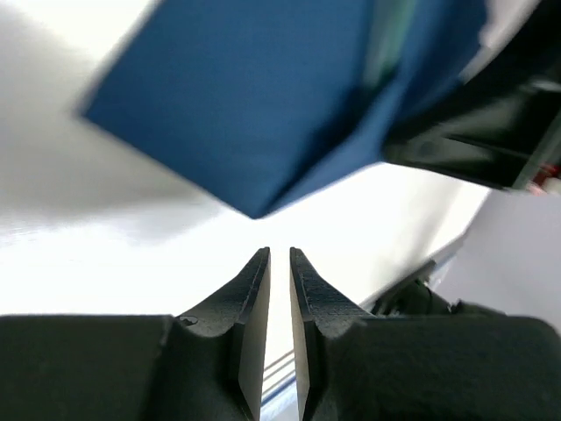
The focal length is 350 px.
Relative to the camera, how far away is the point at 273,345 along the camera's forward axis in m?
0.293

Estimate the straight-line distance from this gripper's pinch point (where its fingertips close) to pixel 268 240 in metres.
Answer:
0.049

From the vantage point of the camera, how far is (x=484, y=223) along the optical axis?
0.723m

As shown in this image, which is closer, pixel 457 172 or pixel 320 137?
pixel 320 137

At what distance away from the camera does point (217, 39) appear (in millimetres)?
112

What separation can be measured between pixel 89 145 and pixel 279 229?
0.115 metres

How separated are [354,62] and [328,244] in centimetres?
13.3

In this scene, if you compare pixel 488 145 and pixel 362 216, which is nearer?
pixel 488 145

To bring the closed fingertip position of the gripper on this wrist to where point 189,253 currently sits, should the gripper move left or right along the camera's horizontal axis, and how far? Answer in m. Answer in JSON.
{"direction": "left", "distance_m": 0.041}

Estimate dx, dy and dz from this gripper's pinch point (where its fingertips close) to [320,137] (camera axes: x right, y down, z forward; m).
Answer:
(0.021, -0.058, 0.028)

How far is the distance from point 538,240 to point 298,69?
2.385 feet

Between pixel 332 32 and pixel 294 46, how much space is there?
0.023 metres

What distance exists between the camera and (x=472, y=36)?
0.236 metres

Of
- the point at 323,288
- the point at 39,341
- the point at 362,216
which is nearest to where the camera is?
the point at 39,341

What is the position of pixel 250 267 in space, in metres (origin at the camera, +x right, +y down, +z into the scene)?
(-0.011, 0.018, 0.117)

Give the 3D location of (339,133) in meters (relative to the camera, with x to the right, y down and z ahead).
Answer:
(0.031, -0.045, 0.188)

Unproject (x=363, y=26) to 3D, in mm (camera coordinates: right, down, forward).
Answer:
(37, -86, 155)

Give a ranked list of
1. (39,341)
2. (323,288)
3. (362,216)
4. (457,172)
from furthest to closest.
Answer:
(362,216)
(457,172)
(323,288)
(39,341)

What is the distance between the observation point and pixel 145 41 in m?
0.097

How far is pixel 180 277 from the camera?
162mm

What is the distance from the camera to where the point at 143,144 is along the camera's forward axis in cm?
11.4

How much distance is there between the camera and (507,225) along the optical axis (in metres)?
0.694

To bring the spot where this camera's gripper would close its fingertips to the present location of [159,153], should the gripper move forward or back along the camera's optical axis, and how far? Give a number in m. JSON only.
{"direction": "back", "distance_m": 0.030}

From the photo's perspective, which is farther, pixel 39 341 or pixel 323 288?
pixel 323 288

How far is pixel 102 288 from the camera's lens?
134mm

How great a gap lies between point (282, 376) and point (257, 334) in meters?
0.293

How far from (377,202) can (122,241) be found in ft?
0.685
